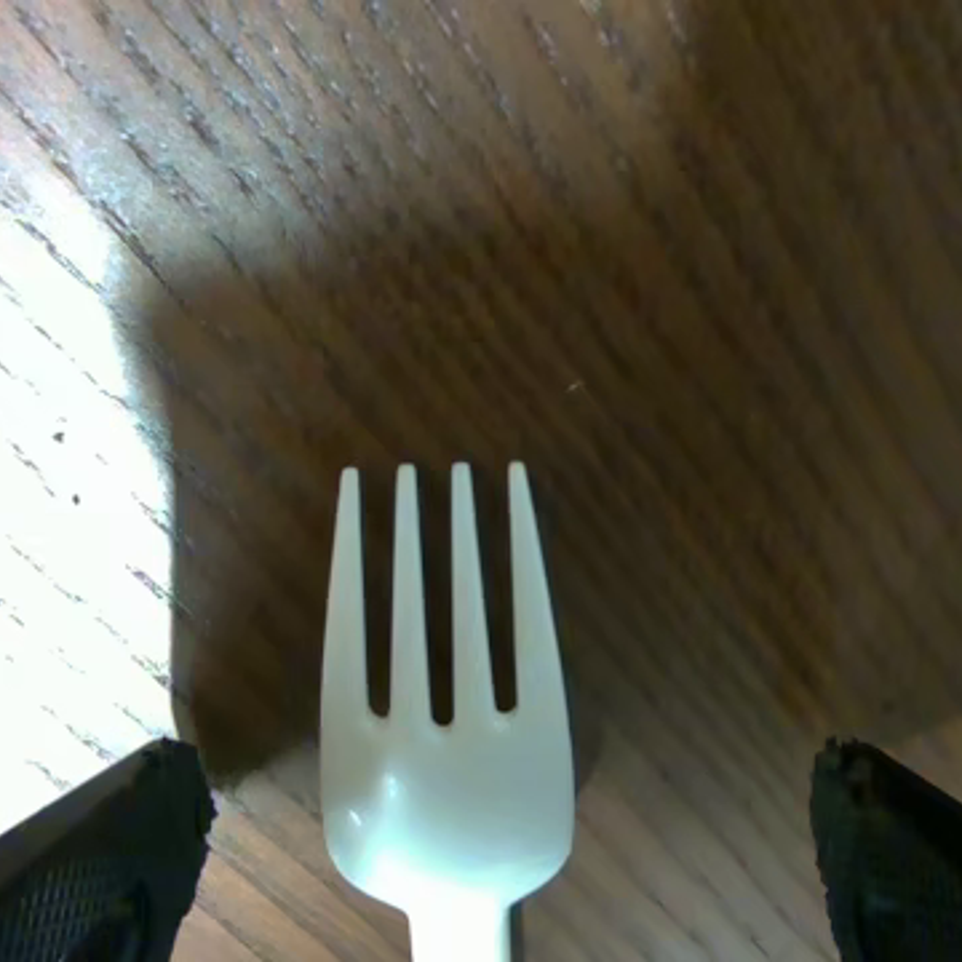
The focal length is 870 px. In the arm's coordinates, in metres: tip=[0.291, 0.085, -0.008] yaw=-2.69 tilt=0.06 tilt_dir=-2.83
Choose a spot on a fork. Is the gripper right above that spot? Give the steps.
Fork: at (450, 803)
Where the gripper would land: (493, 790)
Gap right in the picture ~ -0.005 m
Gap up in the picture ~ 0.004 m
Picture right, in the arm's axes = (cos(yaw), sin(yaw)) = (cos(-2.69), sin(-2.69)) = (-0.900, -0.436)
Picture up, in the arm's axes = (-sin(yaw), cos(yaw)) = (0.436, -0.900)
Move = gap right * picture right + gap up * picture up = -0.005 * (-0.900, -0.436) + 0.004 * (0.436, -0.900) = (0.006, -0.001) m
Goal = tip + move = (0.291, 0.085) + (0.006, -0.001) = (0.297, 0.084) m
Distance to move = sqrt(0.006**2 + (-0.001)**2) = 0.006 m
Lined up (within 0.02 m)? 0.006 < 0.02, so yes
